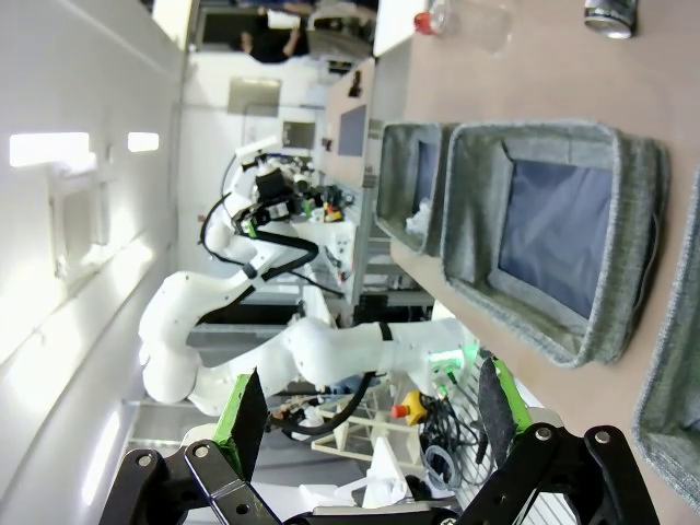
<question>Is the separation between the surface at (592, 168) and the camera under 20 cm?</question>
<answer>no</answer>
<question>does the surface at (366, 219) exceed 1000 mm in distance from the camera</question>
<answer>yes</answer>
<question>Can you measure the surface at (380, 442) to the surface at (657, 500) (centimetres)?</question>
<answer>roughly 96.9 cm</answer>
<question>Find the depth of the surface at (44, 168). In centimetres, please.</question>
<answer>roughly 203.2 cm</answer>
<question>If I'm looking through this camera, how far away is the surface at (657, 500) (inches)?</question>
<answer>roughly 9.6 in</answer>
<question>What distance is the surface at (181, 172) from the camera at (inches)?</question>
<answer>roughly 216.3 in</answer>
